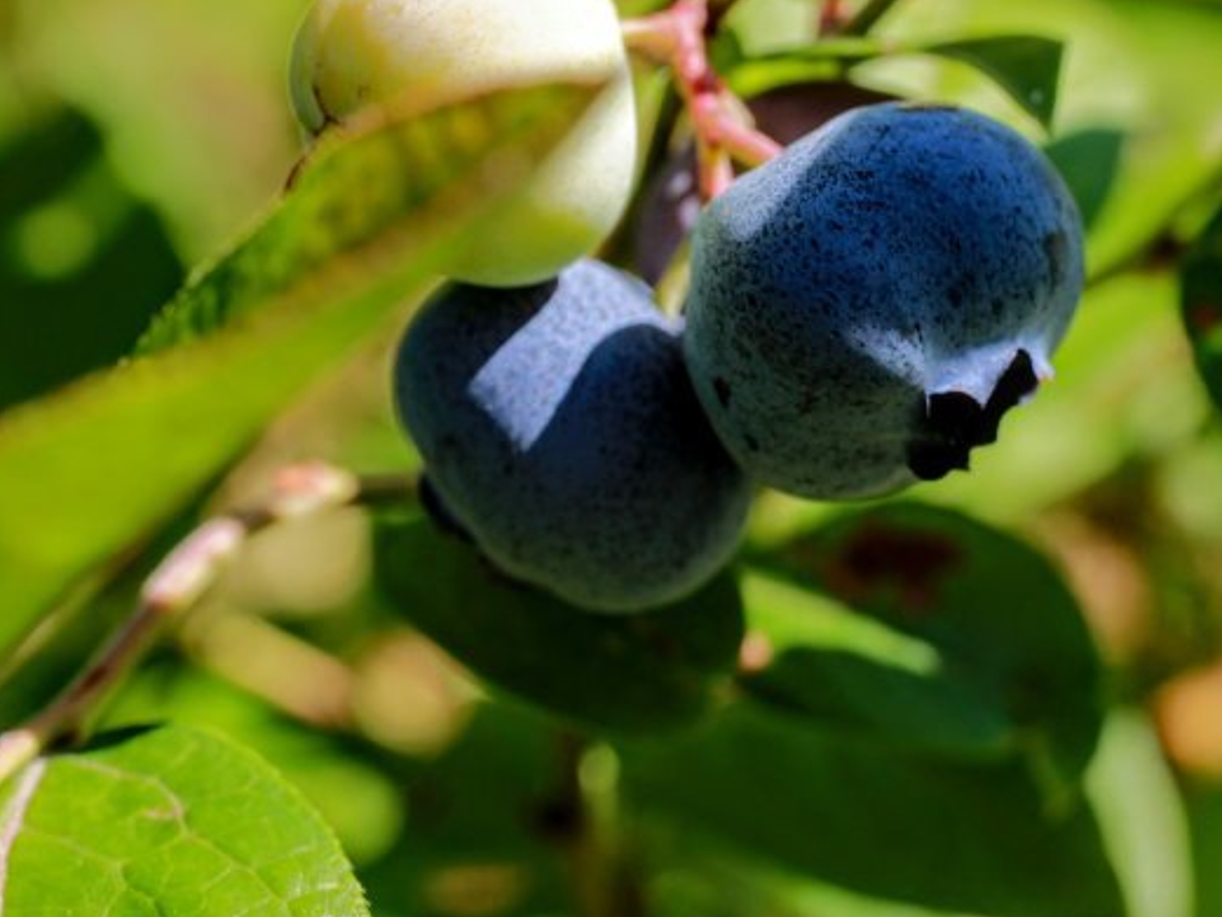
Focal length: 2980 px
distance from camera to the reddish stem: 0.101m
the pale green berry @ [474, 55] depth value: 0.093m
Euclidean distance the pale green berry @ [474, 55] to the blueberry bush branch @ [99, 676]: 0.028m
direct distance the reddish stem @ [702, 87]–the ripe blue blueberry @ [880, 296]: 0.015m
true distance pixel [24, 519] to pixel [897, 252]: 0.027m
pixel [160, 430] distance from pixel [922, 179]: 0.025m
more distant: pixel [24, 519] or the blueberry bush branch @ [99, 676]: the blueberry bush branch @ [99, 676]
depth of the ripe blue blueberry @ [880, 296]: 0.090m
